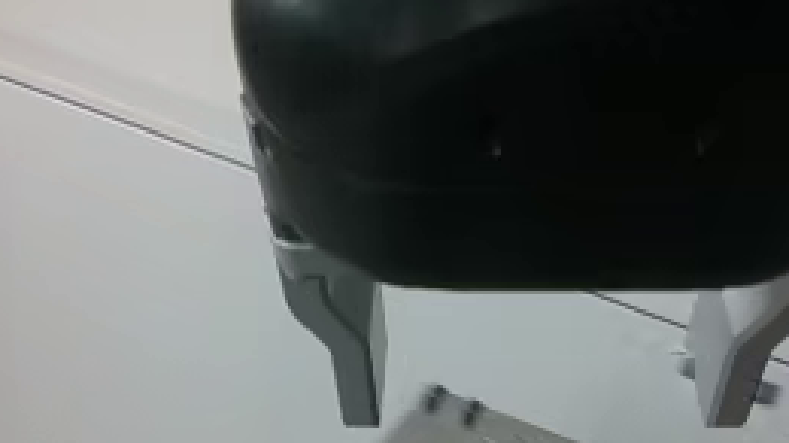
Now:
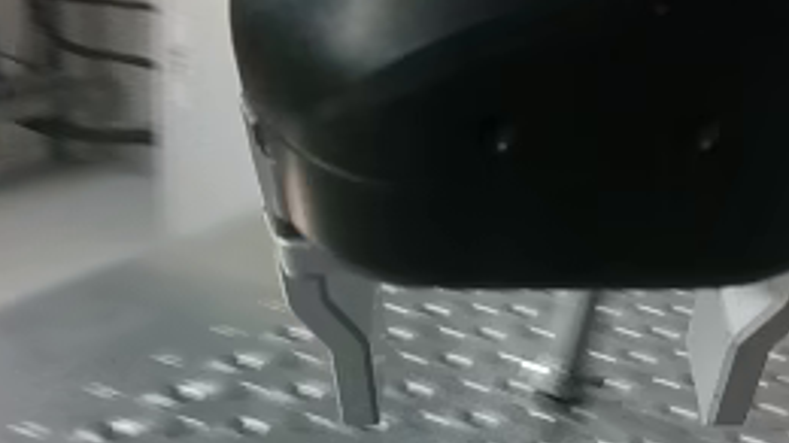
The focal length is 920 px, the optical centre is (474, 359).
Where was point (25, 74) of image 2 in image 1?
out of view
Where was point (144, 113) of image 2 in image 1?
out of view
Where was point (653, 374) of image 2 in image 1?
out of view
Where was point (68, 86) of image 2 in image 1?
out of view
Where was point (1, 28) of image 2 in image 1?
out of view
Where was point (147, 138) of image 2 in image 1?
out of view
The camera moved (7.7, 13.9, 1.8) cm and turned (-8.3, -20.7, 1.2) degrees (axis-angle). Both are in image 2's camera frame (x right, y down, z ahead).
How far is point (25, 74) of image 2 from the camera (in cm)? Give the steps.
Same point in image 1: out of view, so can't triangulate
Depth by eye ≈ 181.1 cm
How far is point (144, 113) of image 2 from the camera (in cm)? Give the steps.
Same point in image 1: out of view, so can't triangulate
Depth by eye ≈ 188.0 cm
